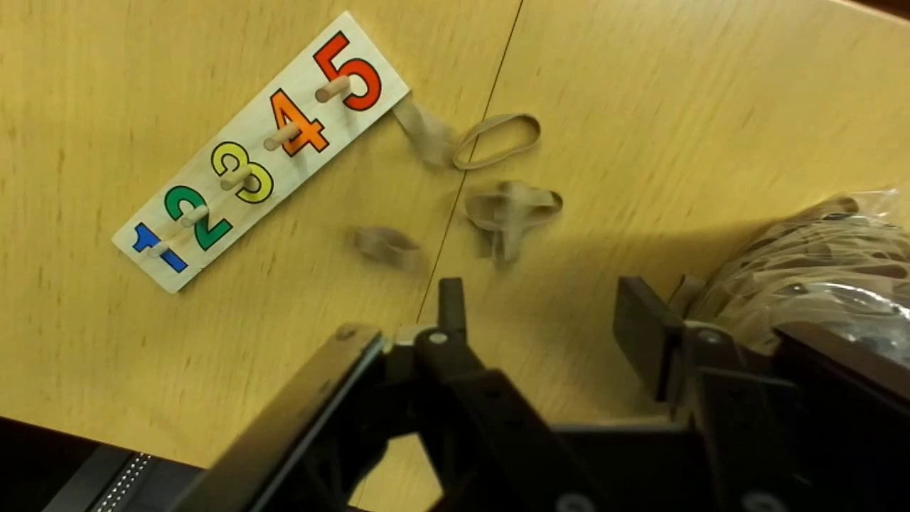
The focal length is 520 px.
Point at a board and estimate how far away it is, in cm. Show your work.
Location: (370, 50)
Edge pixels: (227, 124), (292, 193)
Apparent span = sqrt((292 - 227)^2 + (193 - 124)^2) = 95 px
Real span: about 5.4 cm
Depth = focal length * real span / apparent span = 520 * 5.4 / 95 = 29.6 cm
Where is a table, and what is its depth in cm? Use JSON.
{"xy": [603, 64], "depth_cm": 29.1}
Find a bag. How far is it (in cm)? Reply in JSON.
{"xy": [845, 262], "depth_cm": 24.4}
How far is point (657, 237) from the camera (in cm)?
33.2
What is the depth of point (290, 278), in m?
0.358
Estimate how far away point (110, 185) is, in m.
0.337
